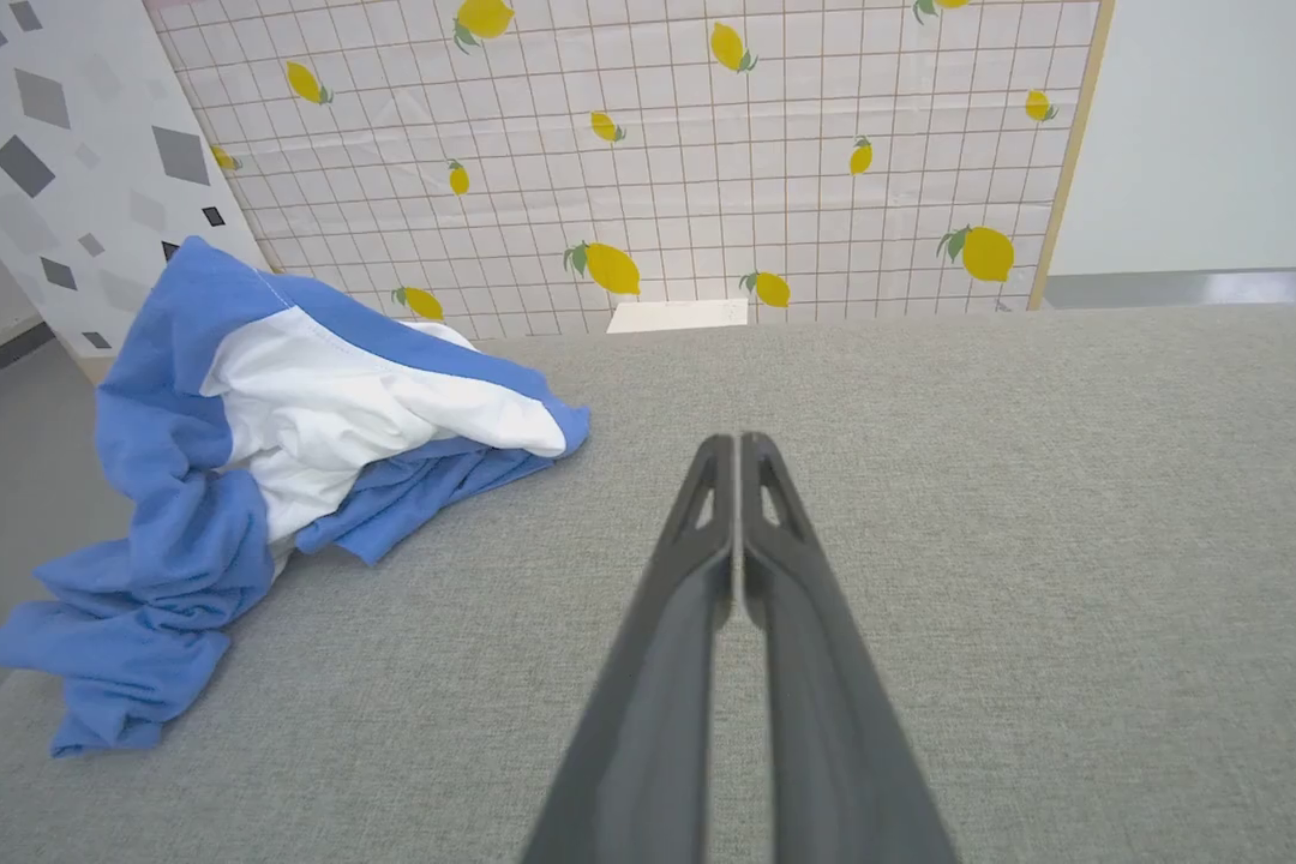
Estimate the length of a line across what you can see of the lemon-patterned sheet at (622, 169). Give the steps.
Physical size: about 123.0 cm
Edges: (223, 169), (1060, 169)
Apparent size = 1060 - 223 = 837 px
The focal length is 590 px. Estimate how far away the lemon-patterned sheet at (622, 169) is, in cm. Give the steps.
Depth = focal length * physical size / apparent size = 590 * 123.0 / 837 = 86.7 cm
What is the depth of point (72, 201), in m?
0.891
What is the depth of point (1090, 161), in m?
0.969
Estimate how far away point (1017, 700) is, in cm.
20.4
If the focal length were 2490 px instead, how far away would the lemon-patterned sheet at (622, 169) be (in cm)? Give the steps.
Depth = focal length * physical size / apparent size = 2490 * 123.0 / 837 = 365.9 cm
